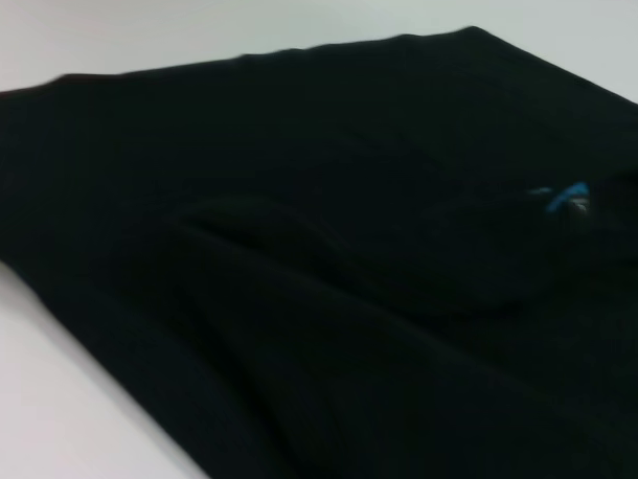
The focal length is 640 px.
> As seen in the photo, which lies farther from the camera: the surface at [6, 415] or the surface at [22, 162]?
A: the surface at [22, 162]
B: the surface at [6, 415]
A
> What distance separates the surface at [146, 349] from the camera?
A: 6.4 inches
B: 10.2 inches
B
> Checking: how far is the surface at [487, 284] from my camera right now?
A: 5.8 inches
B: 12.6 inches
B
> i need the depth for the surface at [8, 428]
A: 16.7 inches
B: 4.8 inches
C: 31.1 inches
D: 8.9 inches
D
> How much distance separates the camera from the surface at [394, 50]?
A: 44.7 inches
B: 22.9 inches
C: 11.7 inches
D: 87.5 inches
B
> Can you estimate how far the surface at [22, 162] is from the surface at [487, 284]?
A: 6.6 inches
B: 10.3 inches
B
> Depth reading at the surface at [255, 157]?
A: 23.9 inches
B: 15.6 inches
B
